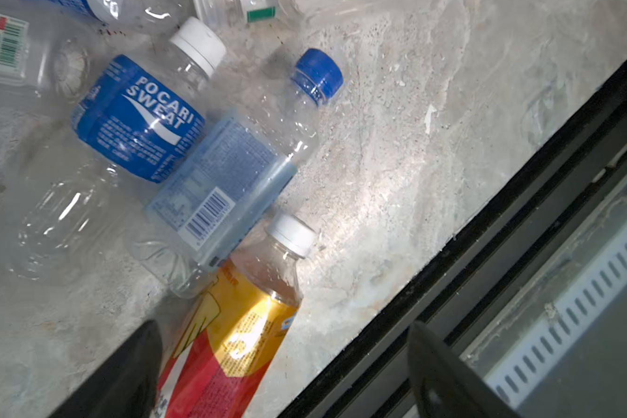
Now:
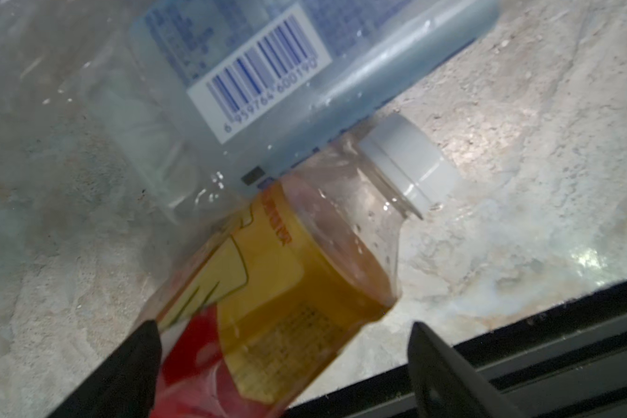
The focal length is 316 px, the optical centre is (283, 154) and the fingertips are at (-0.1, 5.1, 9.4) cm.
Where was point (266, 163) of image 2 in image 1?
[219, 253]
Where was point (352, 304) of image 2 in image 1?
[275, 306]
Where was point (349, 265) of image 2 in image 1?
[270, 288]
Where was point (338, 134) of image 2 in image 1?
[248, 230]
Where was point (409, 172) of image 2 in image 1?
[288, 237]
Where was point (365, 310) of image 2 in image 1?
[284, 310]
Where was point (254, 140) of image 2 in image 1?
[210, 245]
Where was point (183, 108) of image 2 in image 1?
[176, 240]
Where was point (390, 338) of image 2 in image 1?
[324, 338]
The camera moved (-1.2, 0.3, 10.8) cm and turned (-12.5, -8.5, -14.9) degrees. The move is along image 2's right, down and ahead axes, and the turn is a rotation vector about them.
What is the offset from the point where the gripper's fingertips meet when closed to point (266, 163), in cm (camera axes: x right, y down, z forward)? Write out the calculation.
Match in image 1: (219, 253)
Lens distortion: small, but non-square pixels can throw off triangulation
Depth by eye: about 8.1 cm
Right of the camera = (x - centre x) * depth / focal length = (266 - 283) * 8.1 / 316 = -0.4 cm
Down from the camera = (y - centre y) * depth / focal length = (163 - 154) * 8.1 / 316 = 0.2 cm
Offset = (right, down, depth) - fingertips = (-0.4, 0.2, 8.1) - (-0.1, 5.1, 9.4) = (-0.3, -4.9, -1.3) cm
Between the fingers? no
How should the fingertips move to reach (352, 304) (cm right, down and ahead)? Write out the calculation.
Match in image 1: (275, 306)
Lens distortion: small, but non-square pixels can throw off triangulation
Depth by eye: about 8.5 cm
Right of the camera: about 1.9 cm
Down from the camera: about 3.8 cm
Offset = (right, down, depth) - fingertips = (1.9, 3.8, 8.5) - (-0.1, 5.1, 9.4) = (2.0, -1.3, -0.9) cm
Between the fingers? maybe
